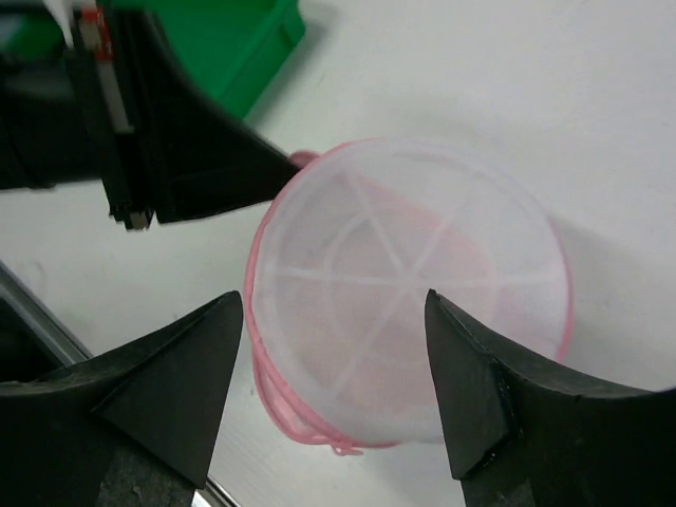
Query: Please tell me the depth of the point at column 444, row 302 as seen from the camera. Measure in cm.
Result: It's about 13.1 cm away.
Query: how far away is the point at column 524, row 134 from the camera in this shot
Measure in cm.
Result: Maybe 37.1 cm.
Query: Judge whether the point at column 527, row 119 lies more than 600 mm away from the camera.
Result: No.
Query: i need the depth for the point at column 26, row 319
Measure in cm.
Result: That's 47.0 cm.
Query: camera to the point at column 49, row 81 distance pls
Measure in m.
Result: Looks like 0.186 m.
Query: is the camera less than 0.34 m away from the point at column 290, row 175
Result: Yes.
